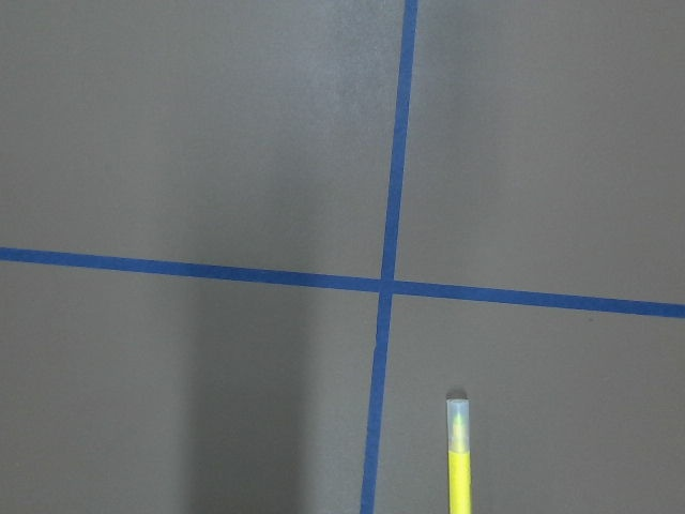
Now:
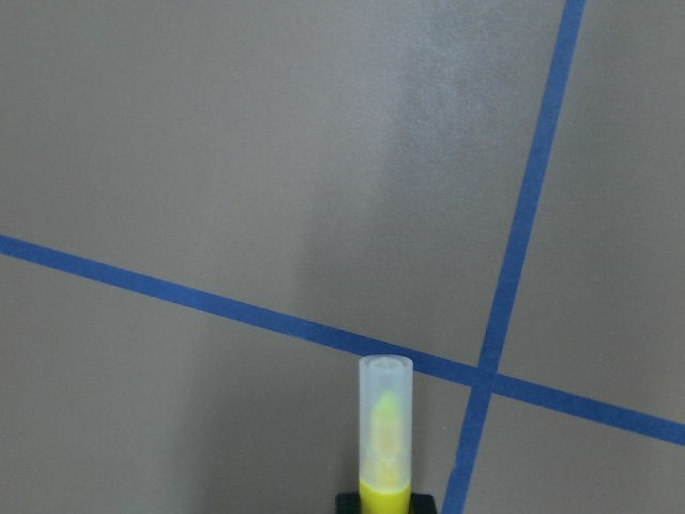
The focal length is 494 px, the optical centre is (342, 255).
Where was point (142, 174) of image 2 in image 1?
[116, 187]
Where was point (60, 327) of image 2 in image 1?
[78, 305]
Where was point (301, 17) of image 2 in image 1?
[208, 57]
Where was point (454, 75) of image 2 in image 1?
[322, 83]
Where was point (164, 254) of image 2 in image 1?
[143, 241]
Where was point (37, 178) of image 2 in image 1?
[38, 203]
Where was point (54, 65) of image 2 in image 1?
[33, 120]
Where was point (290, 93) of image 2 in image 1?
[211, 113]
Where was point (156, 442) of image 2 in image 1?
[163, 370]
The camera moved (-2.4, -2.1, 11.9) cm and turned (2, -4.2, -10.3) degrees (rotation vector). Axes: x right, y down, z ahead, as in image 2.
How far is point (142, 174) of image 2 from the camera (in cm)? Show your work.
Same point in image 1: (116, 187)
Lens distortion: small
Corrected for the turn = (116, 187) rotated by (-2, 4.2, 10.3) degrees = (173, 171)
Shift in x = 173 - 142 = 31 px
Pixels from centre = 173 - 342 = -169 px
Depth = (focal length * move right - pixels from centre * move ahead) / shift = (494 * (-2.4) - (-169) * 11.9) / 31 = (-1185.6 - (-2011.1)) / 31 = 825.5 / 31 = 26.6 cm
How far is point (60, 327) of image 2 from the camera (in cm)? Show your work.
Same point in image 1: (78, 305)
Lens distortion: small
Corrected for the turn = (78, 305) rotated by (-2, 4.2, 10.3) degrees = (116, 277)
Shift in x = 116 - 60 = 56 px
Pixels from centre = 116 - 342 = -226 px
Depth = (focal length * move right - pixels from centre * move ahead) / shift = (494 * (-2.4) - (-226) * 11.9) / 56 = (-1185.6 - (-2689.4)) / 56 = 1503.8 / 56 = 26.9 cm
